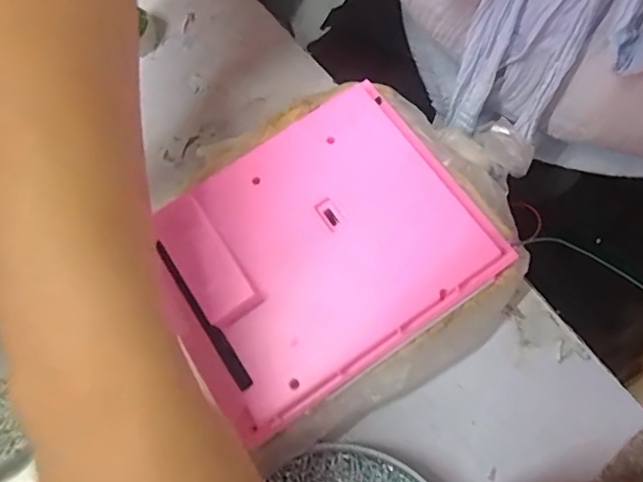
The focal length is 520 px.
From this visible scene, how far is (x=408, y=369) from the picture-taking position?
257 mm

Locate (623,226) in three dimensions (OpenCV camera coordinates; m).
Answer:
(0.242, -0.012, 0.412)

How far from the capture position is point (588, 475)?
0.876 ft

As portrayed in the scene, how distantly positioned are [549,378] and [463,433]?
56mm

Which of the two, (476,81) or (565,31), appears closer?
(565,31)

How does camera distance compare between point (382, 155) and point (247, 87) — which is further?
point (247, 87)

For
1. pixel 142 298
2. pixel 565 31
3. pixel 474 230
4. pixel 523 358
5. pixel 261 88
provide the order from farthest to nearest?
pixel 261 88 > pixel 523 358 > pixel 474 230 > pixel 565 31 > pixel 142 298

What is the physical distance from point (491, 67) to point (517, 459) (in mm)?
204

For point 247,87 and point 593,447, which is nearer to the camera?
point 593,447

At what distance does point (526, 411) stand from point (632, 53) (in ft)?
0.601

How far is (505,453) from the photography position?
27.4 cm

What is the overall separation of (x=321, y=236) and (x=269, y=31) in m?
0.188

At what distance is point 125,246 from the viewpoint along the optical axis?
18.5cm

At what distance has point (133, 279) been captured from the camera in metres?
0.183

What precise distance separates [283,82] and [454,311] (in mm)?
197

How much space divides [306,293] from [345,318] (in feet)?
0.075

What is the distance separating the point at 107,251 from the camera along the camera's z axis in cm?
18.1

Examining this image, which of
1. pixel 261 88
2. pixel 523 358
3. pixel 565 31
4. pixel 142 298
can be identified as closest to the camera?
pixel 142 298

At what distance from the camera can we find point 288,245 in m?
0.261

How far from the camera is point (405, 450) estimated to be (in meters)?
0.279

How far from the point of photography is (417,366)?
0.258 metres

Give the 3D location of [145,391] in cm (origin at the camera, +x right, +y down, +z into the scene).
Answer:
(-5.8, 4.9, 17.4)

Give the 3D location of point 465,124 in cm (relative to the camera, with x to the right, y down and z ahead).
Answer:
(8.7, -7.0, 31.2)
